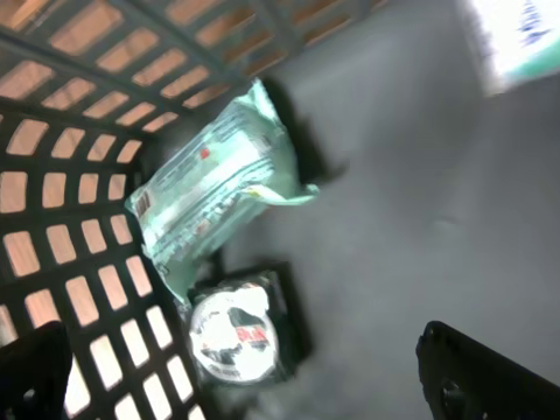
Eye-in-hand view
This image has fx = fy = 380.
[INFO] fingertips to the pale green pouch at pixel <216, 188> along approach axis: 11cm
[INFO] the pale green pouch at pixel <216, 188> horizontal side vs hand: Left
